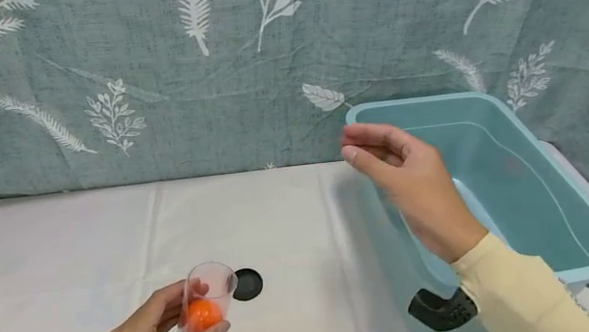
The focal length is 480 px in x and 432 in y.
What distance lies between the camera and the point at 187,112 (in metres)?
0.666

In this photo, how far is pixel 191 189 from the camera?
0.782m

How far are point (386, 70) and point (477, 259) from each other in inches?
14.75

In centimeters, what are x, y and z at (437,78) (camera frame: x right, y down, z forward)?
(22.1, -15.1, 72.3)

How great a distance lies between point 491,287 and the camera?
15.29 inches

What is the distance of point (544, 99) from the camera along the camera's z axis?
0.787m

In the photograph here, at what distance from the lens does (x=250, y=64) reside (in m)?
0.625

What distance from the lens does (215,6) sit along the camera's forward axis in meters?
0.547

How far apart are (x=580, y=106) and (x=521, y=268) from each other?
524 millimetres

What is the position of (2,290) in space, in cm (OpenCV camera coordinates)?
(-37.4, 17.4, 64.7)

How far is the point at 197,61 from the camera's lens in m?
0.600

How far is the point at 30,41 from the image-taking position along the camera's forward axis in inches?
21.70

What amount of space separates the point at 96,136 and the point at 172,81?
15.2cm

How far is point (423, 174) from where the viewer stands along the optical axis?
0.413 m

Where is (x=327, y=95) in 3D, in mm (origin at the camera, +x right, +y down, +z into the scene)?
(50, -118, 707)

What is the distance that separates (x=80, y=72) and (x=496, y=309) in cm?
53.2
